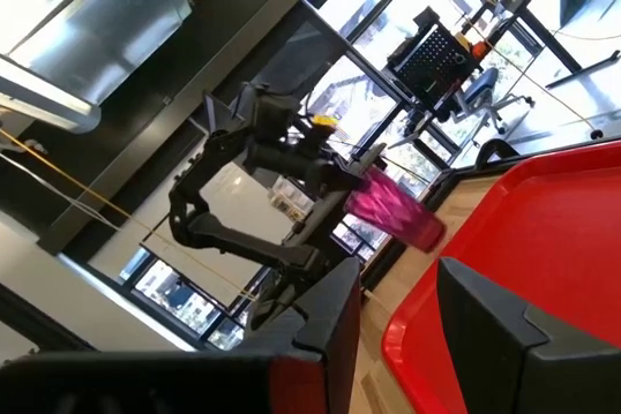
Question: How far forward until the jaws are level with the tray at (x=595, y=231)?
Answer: around 245 mm

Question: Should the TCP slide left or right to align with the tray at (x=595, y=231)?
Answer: right

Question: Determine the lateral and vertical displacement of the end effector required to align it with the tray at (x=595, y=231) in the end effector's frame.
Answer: right: 216 mm / down: 96 mm

